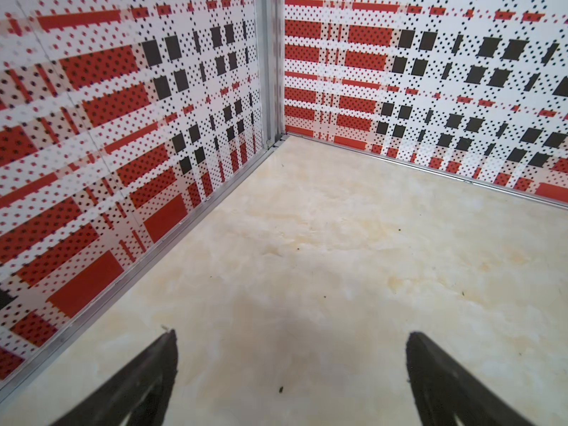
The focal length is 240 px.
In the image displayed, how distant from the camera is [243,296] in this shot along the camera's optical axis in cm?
25.0

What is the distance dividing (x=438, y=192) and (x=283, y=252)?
0.265m

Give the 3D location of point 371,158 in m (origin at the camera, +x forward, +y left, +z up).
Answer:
(0.434, -0.162, 0.093)

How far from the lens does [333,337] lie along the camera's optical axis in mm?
220

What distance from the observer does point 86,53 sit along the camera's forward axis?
221 millimetres

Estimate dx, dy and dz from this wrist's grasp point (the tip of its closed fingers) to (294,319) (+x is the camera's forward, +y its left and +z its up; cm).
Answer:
(13.8, -0.8, -4.6)

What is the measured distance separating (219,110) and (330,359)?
36.1 cm

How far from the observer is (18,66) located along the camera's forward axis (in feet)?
0.617

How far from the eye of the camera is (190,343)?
0.715 feet

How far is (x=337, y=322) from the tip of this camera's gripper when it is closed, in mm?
151

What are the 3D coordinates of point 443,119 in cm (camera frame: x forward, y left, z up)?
(40.0, -27.5, 15.0)

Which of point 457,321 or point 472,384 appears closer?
point 472,384

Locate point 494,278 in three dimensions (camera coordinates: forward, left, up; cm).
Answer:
(26.1, -23.6, -6.9)

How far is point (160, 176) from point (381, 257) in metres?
0.304

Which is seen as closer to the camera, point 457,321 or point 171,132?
point 457,321

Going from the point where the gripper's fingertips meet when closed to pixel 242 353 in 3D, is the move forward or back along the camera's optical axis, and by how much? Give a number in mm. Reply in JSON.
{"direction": "forward", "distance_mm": 117}

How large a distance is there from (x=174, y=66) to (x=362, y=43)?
11.54 inches

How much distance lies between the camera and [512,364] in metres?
0.202

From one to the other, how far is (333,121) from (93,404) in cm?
50.2

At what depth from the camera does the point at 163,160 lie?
0.328 m

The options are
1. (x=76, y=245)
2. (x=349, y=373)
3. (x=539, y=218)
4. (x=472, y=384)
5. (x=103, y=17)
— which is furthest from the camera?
(x=539, y=218)

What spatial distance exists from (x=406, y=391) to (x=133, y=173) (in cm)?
35.0

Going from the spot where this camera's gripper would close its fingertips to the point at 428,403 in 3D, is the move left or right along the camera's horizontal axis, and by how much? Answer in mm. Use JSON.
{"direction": "right", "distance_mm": 46}

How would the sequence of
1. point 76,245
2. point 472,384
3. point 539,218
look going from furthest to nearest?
point 539,218 → point 76,245 → point 472,384

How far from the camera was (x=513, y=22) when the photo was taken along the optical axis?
0.299 m

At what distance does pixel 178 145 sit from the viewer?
1.121ft

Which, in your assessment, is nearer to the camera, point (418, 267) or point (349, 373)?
point (349, 373)
